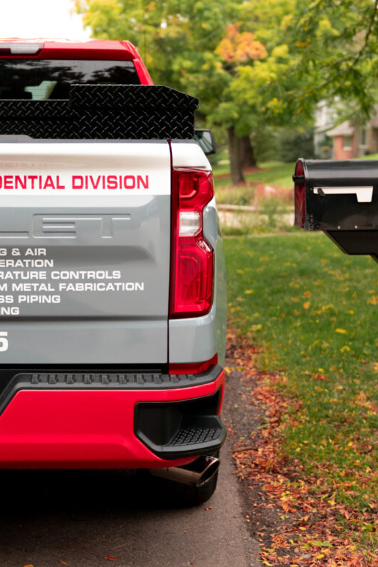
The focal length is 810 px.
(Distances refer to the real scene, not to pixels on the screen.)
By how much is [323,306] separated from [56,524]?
5669mm

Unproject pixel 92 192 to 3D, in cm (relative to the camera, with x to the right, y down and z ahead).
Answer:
(-38, -36, 314)

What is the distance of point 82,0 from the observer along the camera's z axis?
3454cm

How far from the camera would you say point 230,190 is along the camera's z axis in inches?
973

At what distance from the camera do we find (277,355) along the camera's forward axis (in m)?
7.26

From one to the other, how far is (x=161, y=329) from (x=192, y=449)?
19.6 inches

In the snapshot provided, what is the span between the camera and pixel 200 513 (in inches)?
171

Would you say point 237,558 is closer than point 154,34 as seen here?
Yes

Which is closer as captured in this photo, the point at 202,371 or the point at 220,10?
the point at 202,371

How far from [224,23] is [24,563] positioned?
32.5m

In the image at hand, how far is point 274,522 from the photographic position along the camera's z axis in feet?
13.8

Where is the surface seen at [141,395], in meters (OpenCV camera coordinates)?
(-0.19, 0.44, 3.16)

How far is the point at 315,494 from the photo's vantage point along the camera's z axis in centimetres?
447

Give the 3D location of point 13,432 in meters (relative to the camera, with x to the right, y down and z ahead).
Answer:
(-0.68, 0.58, 3.16)

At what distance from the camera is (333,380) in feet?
21.2

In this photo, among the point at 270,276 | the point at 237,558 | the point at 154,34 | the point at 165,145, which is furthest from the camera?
the point at 154,34

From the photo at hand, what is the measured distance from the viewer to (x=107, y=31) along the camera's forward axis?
32.5 m

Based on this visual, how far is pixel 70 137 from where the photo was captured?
3.22 metres

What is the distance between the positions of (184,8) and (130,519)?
31005mm

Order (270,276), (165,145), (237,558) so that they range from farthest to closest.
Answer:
(270,276)
(237,558)
(165,145)

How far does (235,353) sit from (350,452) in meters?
2.88

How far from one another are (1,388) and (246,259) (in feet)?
35.1

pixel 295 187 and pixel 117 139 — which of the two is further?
pixel 295 187
